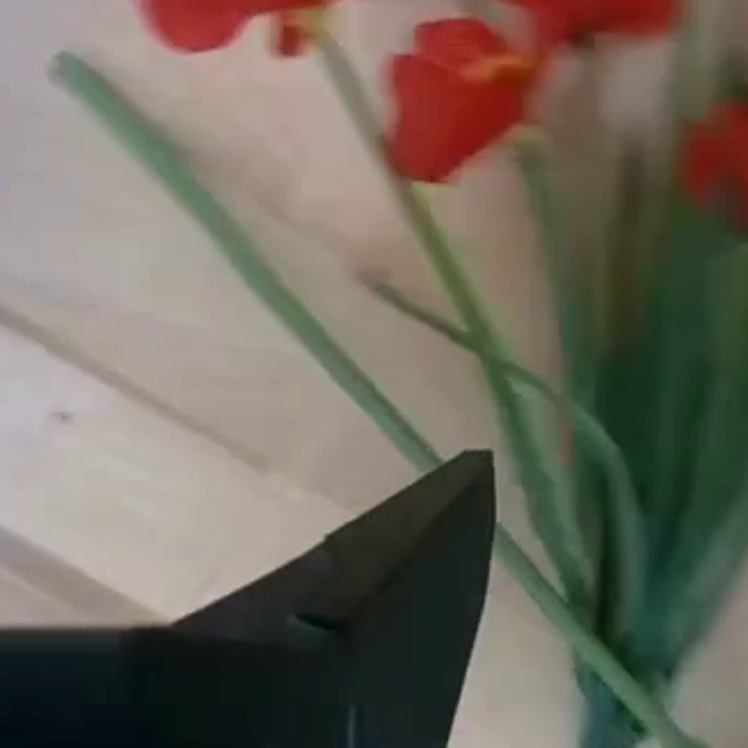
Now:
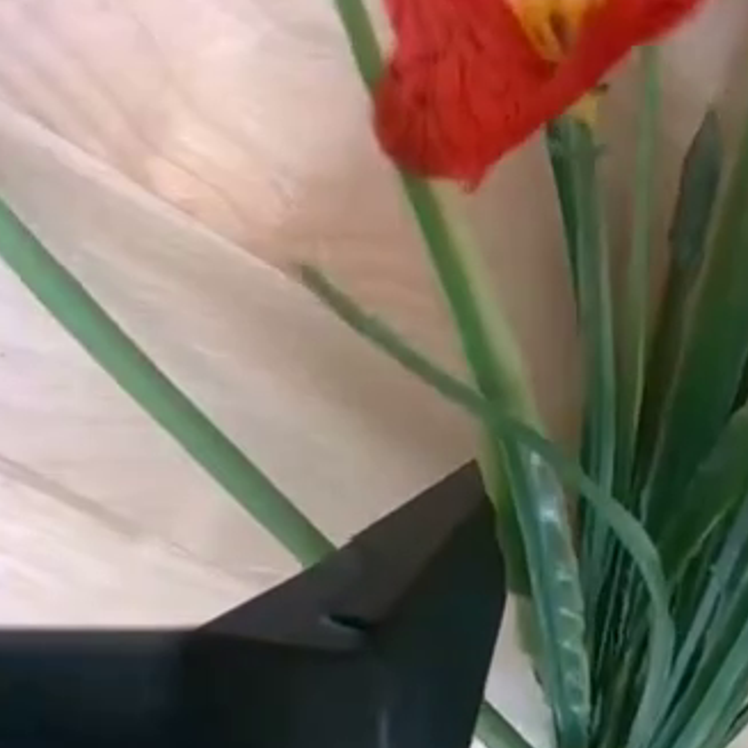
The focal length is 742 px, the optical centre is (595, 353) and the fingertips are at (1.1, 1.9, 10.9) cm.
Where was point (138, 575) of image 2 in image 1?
[267, 501]
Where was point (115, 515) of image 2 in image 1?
[249, 451]
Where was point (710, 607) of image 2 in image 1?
[665, 481]
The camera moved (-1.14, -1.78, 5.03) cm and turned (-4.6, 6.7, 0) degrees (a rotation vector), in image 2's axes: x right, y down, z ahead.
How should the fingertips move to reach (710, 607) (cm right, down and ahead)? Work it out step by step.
Same point in image 1: (665, 481)
Lens distortion: small
With the camera's turn undone = (665, 481) rotated by (4.6, -6.7, 0) degrees = (578, 420)
Disparity in y = 420 - 607 = -187 px
Pixels from centre = 420 - 353 = 67 px
Depth = (focal length * move down - pixels from centre * move ahead) / disparity = (742 * (-1.78) - 67 * 5.03) / (-187) = (-1320.76 - 337.01) / (-187) = -1657.77 / (-187) = 8.9 cm
Right of the camera = (x - centre x) * depth / focal length = (710 - 595) * 8.9 / 742 = 1.4 cm
Down from the camera = (y - centre y) * depth / focal length = (607 - 353) * 8.9 / 742 = 3.0 cm
From the fingertips = (right, down, depth) - fingertips = (1.4, 3.0, 8.9) - (1.1, 1.9, 10.9) = (0.3, 1.1, -2.0) cm
If I closed now, would that point be between the fingertips? yes
